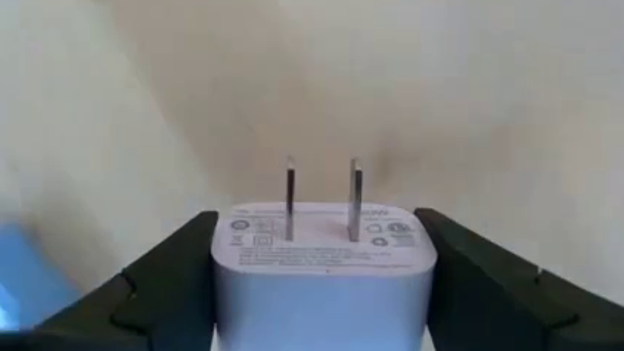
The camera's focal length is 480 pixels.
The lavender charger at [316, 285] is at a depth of 8 centimetres.
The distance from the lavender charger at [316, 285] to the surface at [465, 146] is 9 centimetres.
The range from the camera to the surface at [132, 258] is 16 centimetres.
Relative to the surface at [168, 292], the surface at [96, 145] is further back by 9 centimetres.
